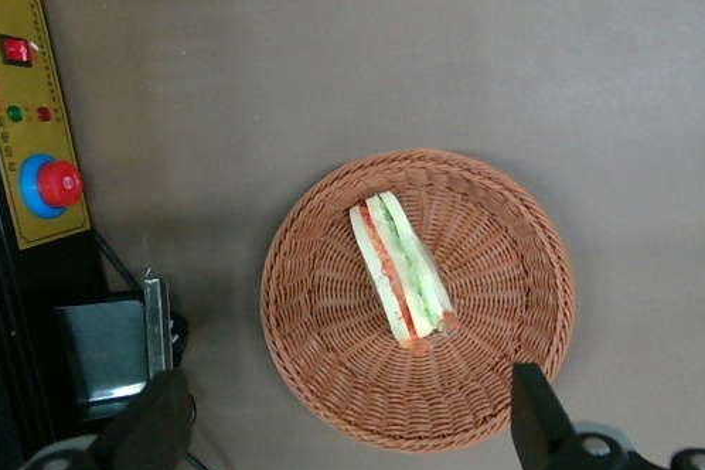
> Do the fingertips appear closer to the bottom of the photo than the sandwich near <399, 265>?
yes
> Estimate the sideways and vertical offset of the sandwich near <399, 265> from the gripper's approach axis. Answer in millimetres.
left by 9 mm; down by 65 mm
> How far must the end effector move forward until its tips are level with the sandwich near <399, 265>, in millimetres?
303 mm
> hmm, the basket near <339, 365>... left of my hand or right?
left
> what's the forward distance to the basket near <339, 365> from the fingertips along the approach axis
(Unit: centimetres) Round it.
37 cm
